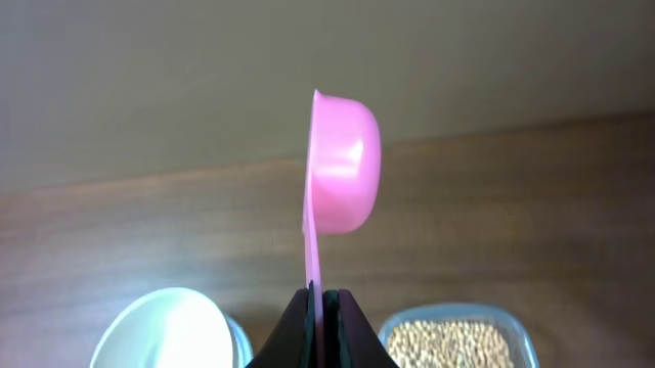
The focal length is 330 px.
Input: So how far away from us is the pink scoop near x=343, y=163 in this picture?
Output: approx. 14.2cm
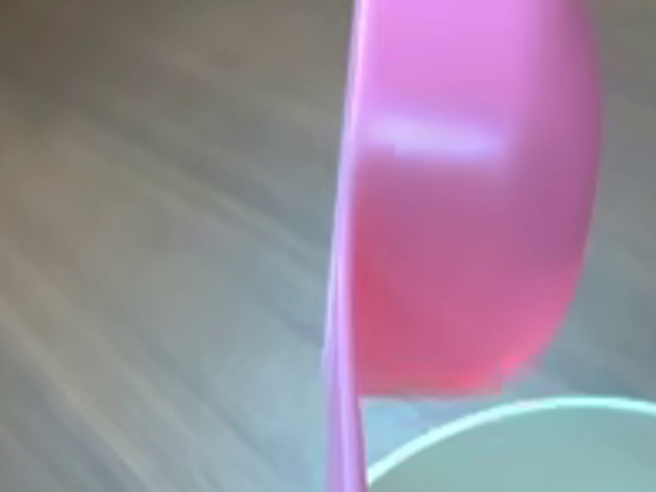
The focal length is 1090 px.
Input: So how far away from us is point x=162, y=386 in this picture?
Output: approx. 49.9cm
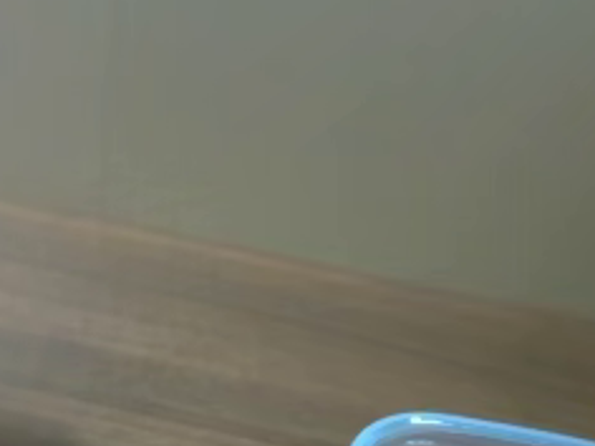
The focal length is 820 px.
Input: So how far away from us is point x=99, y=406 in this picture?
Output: approx. 43.3cm
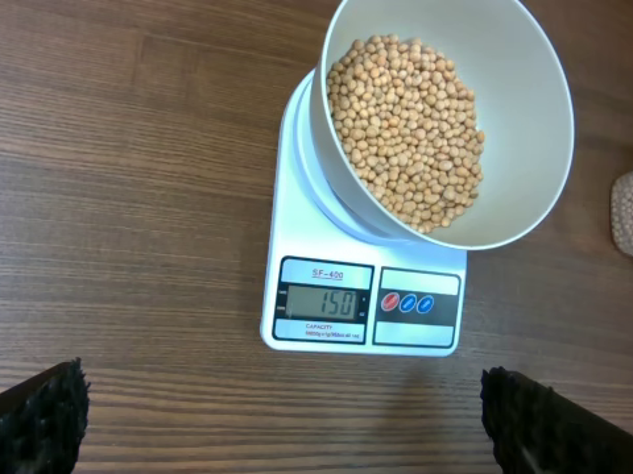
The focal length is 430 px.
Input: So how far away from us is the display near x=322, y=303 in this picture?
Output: approx. 28.8cm
